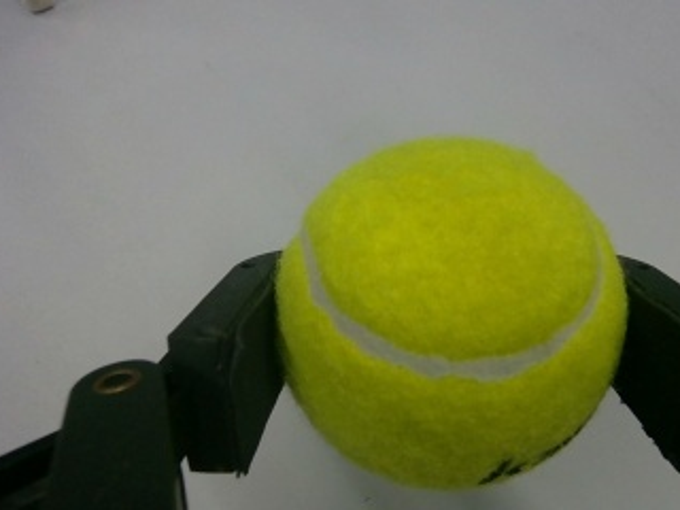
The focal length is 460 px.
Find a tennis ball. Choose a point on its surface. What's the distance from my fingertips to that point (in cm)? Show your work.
Where the fingertips would meet: pixel (437, 281), depth ≈ 11.2 cm
Tennis ball: pixel (453, 302), depth ≈ 6.8 cm
Ahead = object depth − fingertip depth = 6.8 − 11.2 = -4.4 cm
Right of the fingertips ≈ -0.1 cm
Down from the fingertips ≈ 0.1 cm
Straight-line distance = √(ahead² + right² + down²) = √((-4.4)² + (-0.1)² + 0.1²) = 4.4 cm
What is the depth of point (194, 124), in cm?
20.4
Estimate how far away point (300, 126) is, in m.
0.208
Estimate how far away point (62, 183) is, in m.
0.189
